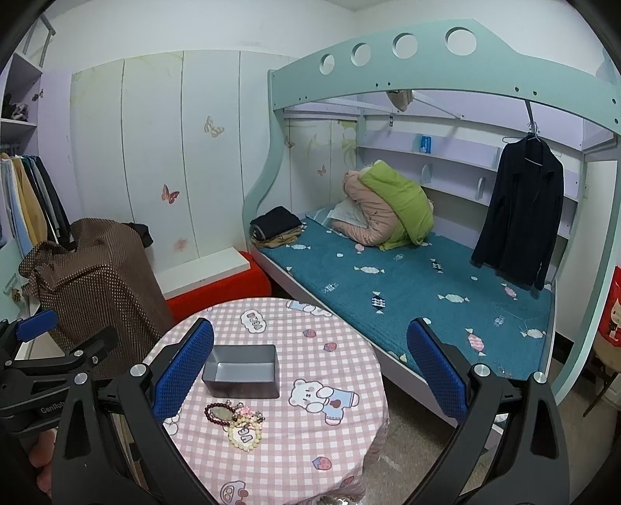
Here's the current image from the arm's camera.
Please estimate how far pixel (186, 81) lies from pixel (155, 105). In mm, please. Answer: about 252 millimeters
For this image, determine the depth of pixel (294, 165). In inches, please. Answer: about 69.6 inches
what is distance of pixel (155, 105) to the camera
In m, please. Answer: about 1.019 meters
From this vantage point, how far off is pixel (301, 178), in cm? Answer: about 185.6 centimeters
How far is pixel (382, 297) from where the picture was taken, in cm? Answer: about 110.3 centimeters
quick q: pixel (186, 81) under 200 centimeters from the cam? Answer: yes
